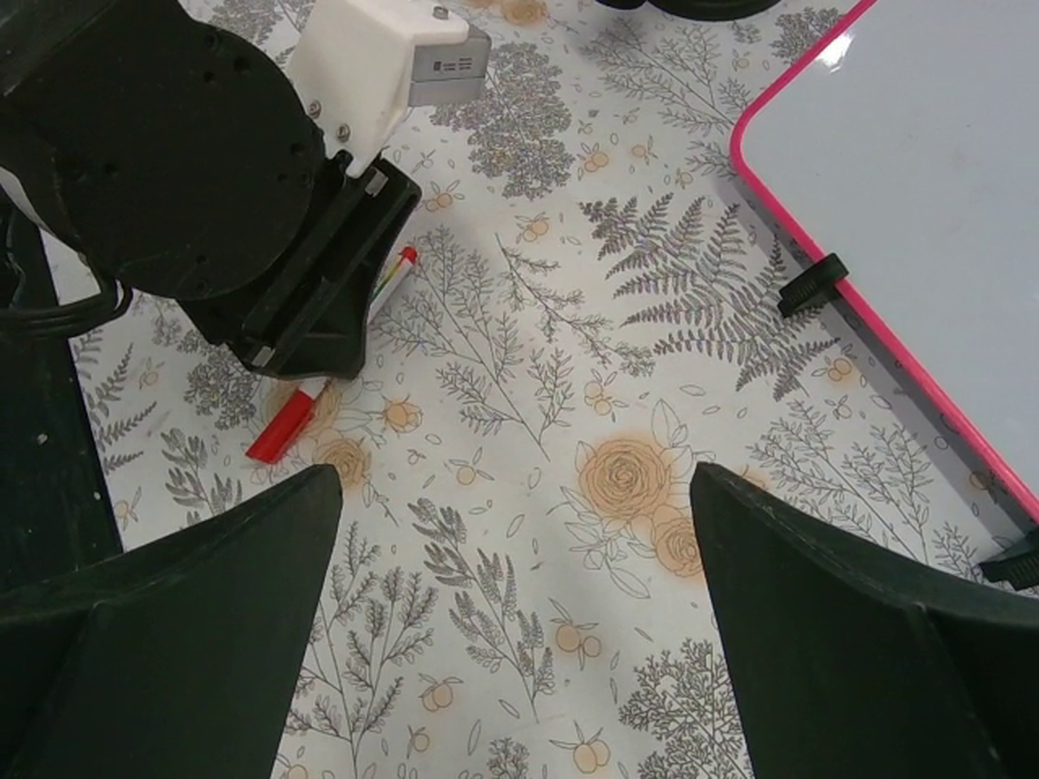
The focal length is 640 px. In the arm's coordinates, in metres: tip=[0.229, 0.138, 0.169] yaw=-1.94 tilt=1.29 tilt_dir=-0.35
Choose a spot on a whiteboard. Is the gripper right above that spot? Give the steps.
Whiteboard: at (888, 150)
Going straight down, the gripper lands at: (543, 577)
Offset right in the image ≈ 0.168 m
Offset up in the image ≈ 0.184 m
Image right, in the arm's axes = (cos(yaw), sin(yaw)) = (cos(-1.94), sin(-1.94)) = (-0.361, -0.933)
Image up, in the arm's axes = (-sin(yaw), cos(yaw)) = (0.933, -0.361)
Move = offset right · image right + offset up · image up = 0.168 · (-0.361, -0.933) + 0.184 · (0.933, -0.361) = (0.111, -0.223) m
New position = tip + move = (0.229, 0.138) + (0.111, -0.223) = (0.340, -0.085) m
Length of the move = √(0.111² + (-0.223)²) = 0.249 m
Lined up (within 0.02 m)? 0.249 ≥ 0.02, so no
